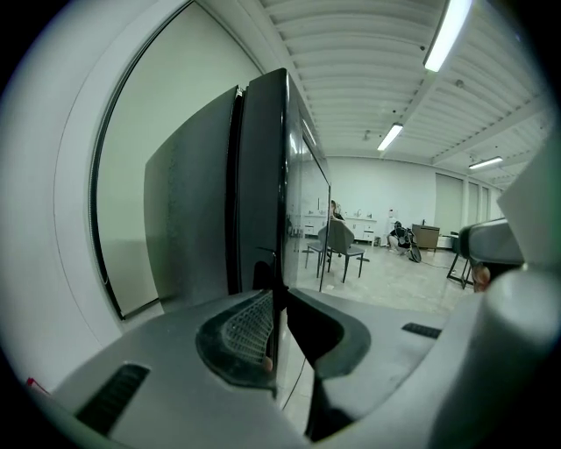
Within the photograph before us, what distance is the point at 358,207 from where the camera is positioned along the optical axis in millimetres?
3901

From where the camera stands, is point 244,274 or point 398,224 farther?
point 398,224

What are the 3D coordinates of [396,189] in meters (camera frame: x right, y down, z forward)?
(3.799, -1.090, 3.425)

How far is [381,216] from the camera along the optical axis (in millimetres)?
3612

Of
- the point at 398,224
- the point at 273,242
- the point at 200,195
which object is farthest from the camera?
the point at 398,224

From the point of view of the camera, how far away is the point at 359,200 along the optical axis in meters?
3.87

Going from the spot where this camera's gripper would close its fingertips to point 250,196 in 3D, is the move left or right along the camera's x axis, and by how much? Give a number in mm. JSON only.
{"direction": "left", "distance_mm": 33}

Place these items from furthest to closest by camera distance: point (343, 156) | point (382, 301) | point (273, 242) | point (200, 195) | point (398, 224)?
point (343, 156)
point (398, 224)
point (382, 301)
point (200, 195)
point (273, 242)

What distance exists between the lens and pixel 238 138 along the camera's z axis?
109 mm

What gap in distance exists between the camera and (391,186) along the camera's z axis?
11.429 feet

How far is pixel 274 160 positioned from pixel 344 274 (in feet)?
6.43

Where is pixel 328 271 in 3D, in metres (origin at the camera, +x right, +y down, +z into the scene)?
(0.789, 0.791, 2.025)

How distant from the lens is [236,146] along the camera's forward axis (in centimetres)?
11.0

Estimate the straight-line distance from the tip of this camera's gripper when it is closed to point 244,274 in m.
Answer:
0.04

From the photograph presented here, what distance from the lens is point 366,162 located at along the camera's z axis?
372.1 cm

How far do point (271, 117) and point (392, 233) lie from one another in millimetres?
4733

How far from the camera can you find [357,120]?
7.418 feet

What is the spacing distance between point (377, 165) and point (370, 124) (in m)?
1.79

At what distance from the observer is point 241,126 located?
0.353 ft

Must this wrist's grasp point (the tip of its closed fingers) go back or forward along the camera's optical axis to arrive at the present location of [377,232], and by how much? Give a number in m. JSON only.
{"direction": "forward", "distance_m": 3.530}

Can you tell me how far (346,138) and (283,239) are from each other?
4.29 meters

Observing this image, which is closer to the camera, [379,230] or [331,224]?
[331,224]

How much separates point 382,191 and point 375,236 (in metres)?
1.47

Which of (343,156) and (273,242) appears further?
(343,156)

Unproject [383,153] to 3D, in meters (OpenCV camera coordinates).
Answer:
(3.244, -2.180, 3.246)

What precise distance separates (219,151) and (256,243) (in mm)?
98

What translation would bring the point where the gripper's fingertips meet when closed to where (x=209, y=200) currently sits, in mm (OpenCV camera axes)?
(-79, -76, 12)
